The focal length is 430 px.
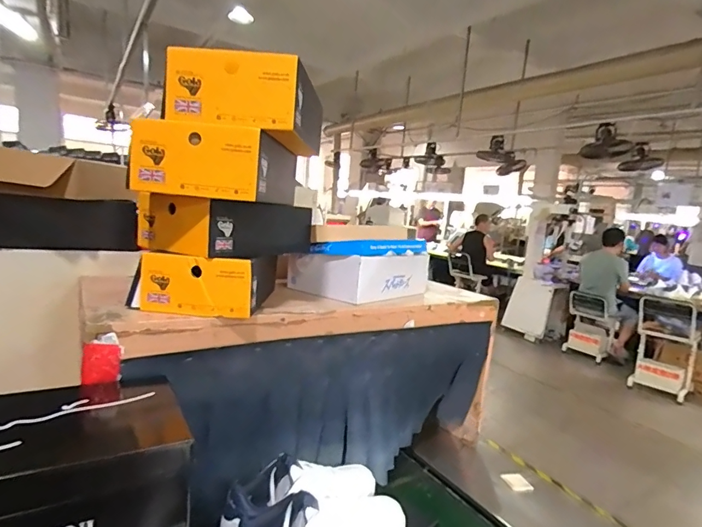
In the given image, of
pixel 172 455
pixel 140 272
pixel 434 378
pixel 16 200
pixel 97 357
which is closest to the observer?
pixel 172 455

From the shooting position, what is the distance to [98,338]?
2.205 feet

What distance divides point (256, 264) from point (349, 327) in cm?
26.2

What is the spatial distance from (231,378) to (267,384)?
0.07 m

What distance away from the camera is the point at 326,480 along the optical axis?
76.9 cm

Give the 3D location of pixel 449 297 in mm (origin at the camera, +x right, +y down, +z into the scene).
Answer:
(280, 97, 1222)

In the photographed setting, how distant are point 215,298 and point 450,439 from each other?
880 mm

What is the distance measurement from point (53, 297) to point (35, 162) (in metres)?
0.32

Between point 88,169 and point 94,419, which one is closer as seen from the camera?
point 94,419

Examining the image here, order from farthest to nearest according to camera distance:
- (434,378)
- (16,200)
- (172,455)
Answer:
(434,378), (16,200), (172,455)

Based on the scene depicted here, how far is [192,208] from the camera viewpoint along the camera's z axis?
0.75m

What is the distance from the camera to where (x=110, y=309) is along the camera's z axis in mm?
735

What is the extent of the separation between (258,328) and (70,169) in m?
0.50

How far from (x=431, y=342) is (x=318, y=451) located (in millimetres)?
363

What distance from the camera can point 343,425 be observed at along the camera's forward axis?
3.106ft

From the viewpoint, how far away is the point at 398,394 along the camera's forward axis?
1.02 metres

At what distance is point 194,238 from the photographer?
761mm

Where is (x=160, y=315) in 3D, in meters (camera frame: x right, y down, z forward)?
(-0.329, 0.090, 0.742)

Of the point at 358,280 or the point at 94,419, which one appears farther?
the point at 358,280

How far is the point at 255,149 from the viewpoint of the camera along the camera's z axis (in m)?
0.71

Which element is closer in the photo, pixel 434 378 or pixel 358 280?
pixel 358 280

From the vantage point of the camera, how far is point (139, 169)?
715 mm

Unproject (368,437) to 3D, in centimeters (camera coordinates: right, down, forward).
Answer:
(4.0, 39.3, 97.1)
